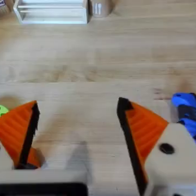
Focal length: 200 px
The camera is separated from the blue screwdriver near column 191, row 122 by 37.5 centimeters.
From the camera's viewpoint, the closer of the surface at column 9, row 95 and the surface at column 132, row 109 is the surface at column 132, row 109.
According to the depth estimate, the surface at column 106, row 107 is 42.2 centimeters from the camera.
